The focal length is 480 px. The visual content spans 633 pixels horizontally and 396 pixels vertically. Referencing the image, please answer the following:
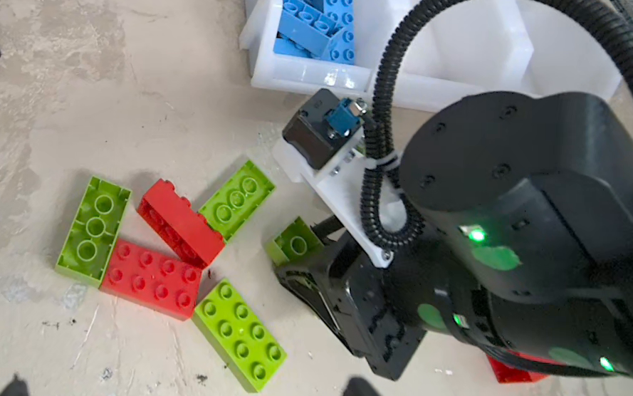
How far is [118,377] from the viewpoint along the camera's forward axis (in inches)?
12.03

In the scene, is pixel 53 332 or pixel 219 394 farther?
pixel 219 394

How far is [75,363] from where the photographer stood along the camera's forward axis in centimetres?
29.4

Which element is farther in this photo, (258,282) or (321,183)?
(258,282)

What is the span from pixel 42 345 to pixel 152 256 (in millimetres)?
87

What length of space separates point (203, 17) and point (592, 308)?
348mm

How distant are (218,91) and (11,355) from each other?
24.8 cm

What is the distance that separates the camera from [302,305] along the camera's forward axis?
0.385 meters

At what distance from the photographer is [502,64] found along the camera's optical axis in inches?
19.20

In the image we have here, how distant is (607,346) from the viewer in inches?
9.21

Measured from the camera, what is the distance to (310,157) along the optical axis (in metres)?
0.286

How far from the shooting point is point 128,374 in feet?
1.014

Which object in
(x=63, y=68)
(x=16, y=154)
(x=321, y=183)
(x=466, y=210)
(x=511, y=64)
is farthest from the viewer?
(x=511, y=64)

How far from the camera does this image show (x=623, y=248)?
0.200 meters

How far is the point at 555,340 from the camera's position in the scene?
24.8 cm

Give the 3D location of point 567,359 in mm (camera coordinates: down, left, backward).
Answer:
(60, -99, -249)

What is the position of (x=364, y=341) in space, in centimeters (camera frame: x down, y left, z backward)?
(7.4, -2.2, -30.3)

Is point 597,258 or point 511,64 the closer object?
point 597,258

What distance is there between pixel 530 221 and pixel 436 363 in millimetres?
254

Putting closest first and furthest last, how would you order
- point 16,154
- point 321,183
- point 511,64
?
point 321,183, point 16,154, point 511,64

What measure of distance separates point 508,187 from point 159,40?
31.5 cm

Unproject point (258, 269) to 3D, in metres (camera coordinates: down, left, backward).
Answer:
(0.050, 0.048, -0.377)

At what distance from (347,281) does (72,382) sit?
0.590ft
